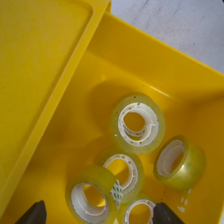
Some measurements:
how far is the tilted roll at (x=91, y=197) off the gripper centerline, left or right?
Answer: I'd say 0.4in left.
